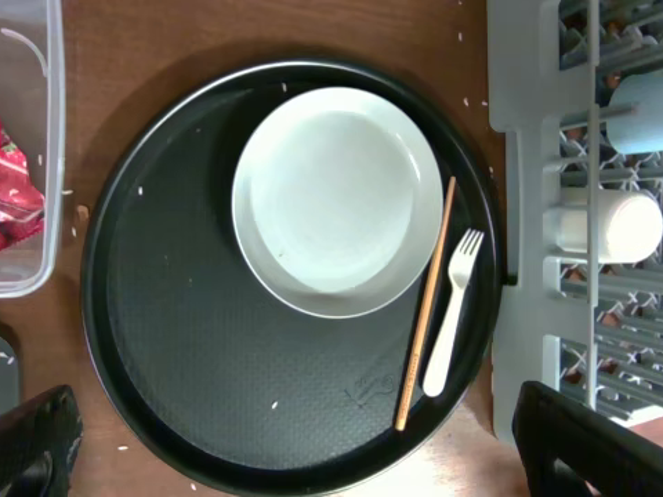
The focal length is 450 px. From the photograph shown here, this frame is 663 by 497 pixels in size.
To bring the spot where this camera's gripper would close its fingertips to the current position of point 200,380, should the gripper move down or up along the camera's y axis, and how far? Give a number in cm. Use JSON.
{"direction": "down", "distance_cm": 7.1}

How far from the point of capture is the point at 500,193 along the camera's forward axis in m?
0.453

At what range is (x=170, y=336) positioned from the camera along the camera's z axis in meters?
0.338

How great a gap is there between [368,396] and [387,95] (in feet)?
0.870

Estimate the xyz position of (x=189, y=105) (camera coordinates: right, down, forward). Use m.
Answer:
(-0.103, -0.103, 0.318)

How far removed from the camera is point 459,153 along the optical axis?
1.348ft

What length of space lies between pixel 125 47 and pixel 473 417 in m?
0.457

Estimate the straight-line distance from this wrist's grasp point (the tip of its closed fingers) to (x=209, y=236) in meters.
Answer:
0.268

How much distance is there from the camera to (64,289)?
30.9 cm

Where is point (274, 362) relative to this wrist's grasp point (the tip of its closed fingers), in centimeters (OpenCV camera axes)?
(-4.1, 6.1, 27.8)

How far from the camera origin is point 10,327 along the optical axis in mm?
297

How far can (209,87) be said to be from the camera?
31.9 centimetres

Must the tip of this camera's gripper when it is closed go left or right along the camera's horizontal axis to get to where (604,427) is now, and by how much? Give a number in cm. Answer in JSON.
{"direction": "right", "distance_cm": 5.1}

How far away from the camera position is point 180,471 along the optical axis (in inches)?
13.02

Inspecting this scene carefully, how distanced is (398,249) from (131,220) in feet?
0.738

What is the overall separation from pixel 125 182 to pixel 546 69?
35.2 cm

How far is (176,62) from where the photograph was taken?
329mm

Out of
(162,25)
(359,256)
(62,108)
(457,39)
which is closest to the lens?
(62,108)

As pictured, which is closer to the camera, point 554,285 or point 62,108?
point 62,108

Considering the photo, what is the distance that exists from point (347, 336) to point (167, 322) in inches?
6.04

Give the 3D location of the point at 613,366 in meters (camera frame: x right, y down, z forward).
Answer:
(0.310, 0.130, 0.513)

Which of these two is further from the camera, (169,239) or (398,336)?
(398,336)

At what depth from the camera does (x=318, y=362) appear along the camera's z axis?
388mm

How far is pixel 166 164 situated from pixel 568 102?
32.2cm

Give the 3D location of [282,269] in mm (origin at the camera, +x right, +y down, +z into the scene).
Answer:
(-41, 18, 366)

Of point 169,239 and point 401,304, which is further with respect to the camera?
point 401,304

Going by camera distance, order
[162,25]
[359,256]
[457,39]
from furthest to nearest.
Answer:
[457,39] → [359,256] → [162,25]
